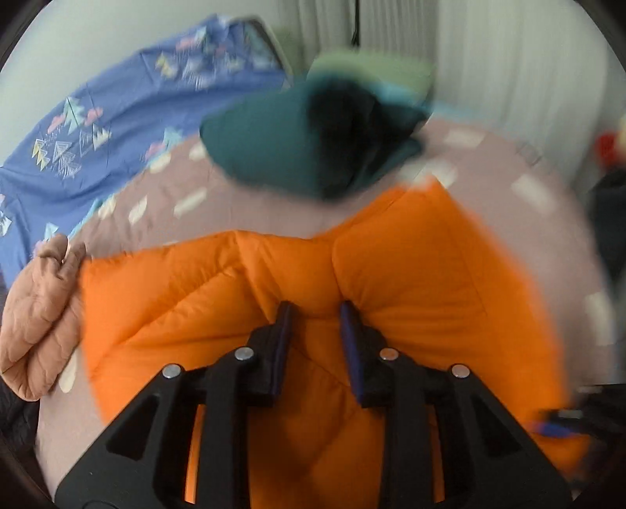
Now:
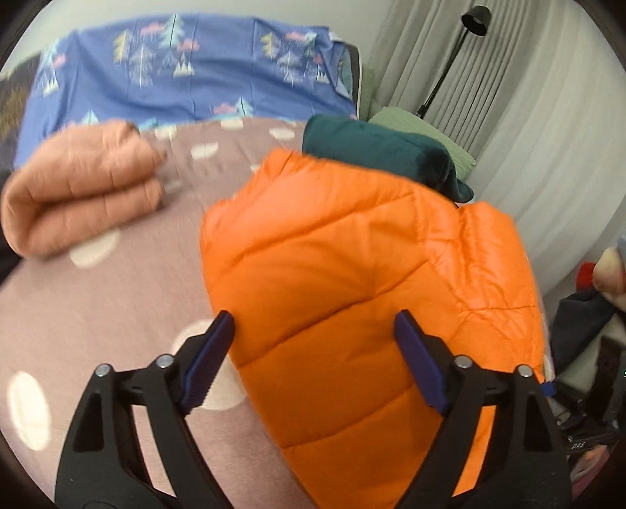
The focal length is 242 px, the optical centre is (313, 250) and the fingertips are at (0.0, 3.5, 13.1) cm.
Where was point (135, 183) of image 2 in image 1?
[64, 309]
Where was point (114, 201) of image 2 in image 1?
[59, 330]
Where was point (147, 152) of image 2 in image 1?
[54, 285]
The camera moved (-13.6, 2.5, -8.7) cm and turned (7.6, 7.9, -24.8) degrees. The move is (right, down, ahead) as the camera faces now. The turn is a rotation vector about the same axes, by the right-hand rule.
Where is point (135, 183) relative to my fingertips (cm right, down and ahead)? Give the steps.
Match in image 1: (64, 309)
Lens distortion: too large to triangulate
Depth ≈ 20.3 cm
Right of the camera ≈ -19.4 cm
Down from the camera ≈ -7.2 cm
From the fingertips = (right, down, depth) - fingertips = (-19.4, -7.2, 20.3) - (0.0, 3.5, 13.1) = (-19.4, -10.7, 7.2) cm
Between the fingers? no
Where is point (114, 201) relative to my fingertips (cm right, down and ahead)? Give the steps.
Match in image 1: (59, 330)
Lens distortion: too large to triangulate
Depth ≈ 18.9 cm
Right of the camera ≈ -21.3 cm
Down from the camera ≈ -5.2 cm
From the fingertips = (right, down, depth) - fingertips = (-21.3, -5.2, 18.9) - (0.0, 3.5, 13.1) = (-21.3, -8.7, 5.8) cm
Between the fingers? no
